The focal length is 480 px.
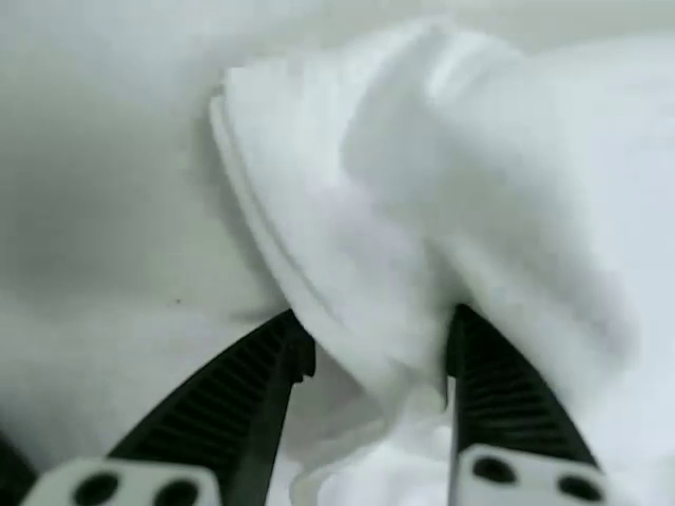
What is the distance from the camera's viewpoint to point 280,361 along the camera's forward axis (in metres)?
0.11

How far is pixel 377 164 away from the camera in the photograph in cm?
12.1

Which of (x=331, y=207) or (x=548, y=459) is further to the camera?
(x=331, y=207)

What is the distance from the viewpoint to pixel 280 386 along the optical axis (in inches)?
4.24

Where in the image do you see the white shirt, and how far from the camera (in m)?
[442, 178], 0.122 m

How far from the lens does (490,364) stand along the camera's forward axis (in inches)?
4.14

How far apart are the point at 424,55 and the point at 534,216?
0.163 ft

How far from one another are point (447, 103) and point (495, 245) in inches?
1.55

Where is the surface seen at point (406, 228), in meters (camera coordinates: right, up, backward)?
(0.018, 0.007, -0.125)

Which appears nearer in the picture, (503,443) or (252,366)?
(503,443)

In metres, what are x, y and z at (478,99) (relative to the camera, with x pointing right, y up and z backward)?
(0.035, 0.038, -0.118)

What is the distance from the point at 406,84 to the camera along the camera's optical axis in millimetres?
116

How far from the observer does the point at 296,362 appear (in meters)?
0.12

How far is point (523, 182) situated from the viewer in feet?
0.40

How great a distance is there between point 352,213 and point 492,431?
61 millimetres

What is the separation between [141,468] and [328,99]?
87 millimetres

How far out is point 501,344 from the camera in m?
0.11
